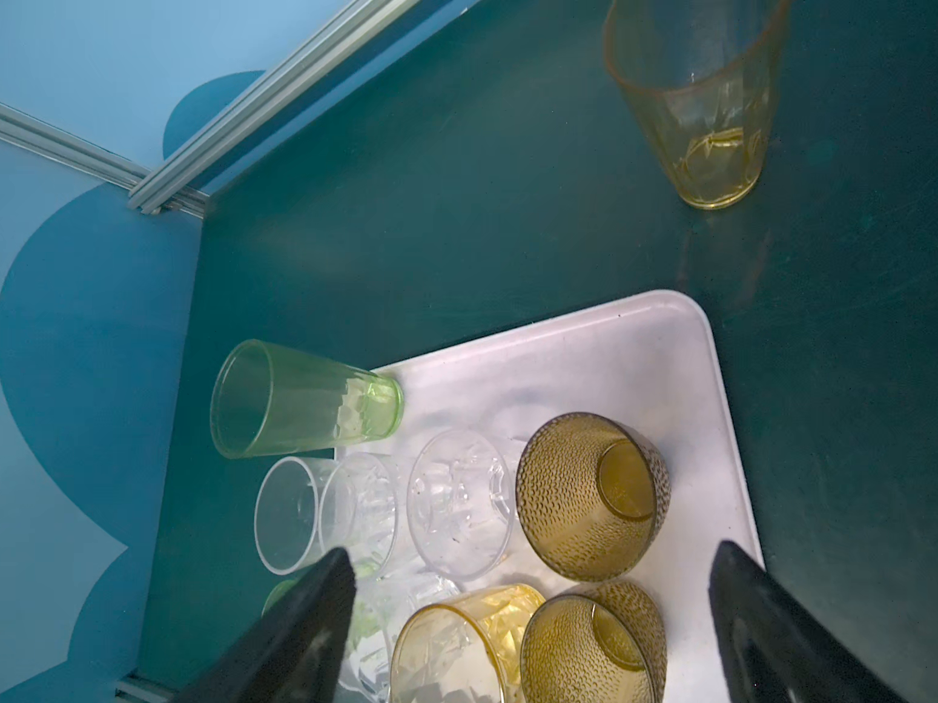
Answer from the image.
Find: distance between gripper tips and the tray at (622, 359). I need it in cm. No need to be exact.

23

